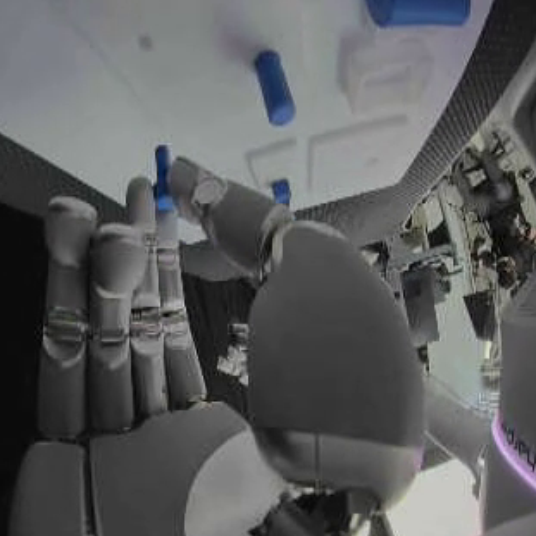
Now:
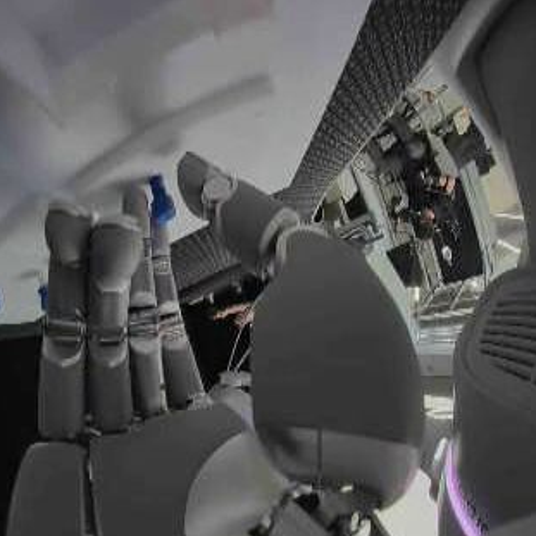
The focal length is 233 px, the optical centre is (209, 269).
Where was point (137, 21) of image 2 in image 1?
[376, 85]
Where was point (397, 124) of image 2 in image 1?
[486, 161]
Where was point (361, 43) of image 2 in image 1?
[448, 103]
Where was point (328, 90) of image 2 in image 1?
[430, 124]
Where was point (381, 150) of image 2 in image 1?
[470, 185]
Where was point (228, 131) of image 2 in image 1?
[383, 135]
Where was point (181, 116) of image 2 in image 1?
[371, 123]
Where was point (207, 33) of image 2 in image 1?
[393, 95]
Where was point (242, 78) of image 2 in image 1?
[397, 113]
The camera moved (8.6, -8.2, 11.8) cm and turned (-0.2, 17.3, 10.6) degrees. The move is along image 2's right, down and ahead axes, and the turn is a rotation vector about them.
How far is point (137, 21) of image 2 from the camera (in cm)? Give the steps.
Match in image 1: (376, 85)
Lens distortion: too large to triangulate
Depth by eye ~ 5.1 cm
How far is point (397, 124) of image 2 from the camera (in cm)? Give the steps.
Match in image 1: (486, 161)
Lens distortion: too large to triangulate
Depth by eye ~ 143.5 cm
